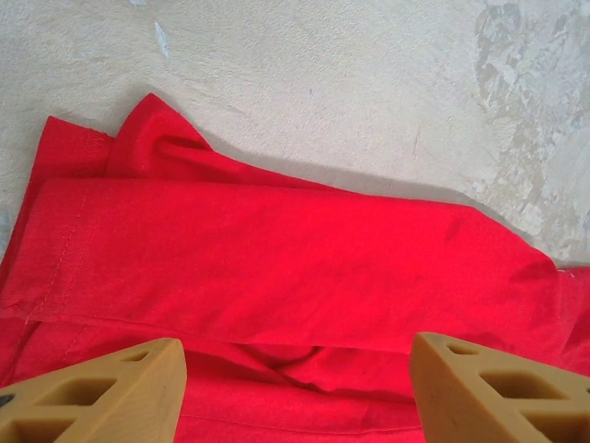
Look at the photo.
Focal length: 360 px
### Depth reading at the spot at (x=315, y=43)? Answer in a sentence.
The distance between the lens and the spot at (x=315, y=43) is 188 millimetres.

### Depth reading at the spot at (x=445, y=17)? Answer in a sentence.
The distance between the lens and the spot at (x=445, y=17) is 232 millimetres.

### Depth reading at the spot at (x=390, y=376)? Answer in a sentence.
The distance between the lens and the spot at (x=390, y=376) is 240 millimetres.

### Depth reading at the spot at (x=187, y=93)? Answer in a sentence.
The distance between the lens and the spot at (x=187, y=93) is 160 millimetres.

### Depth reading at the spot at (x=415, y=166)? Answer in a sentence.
The distance between the lens and the spot at (x=415, y=166) is 242 millimetres.

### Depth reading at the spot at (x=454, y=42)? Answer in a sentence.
The distance between the lens and the spot at (x=454, y=42) is 241 millimetres.

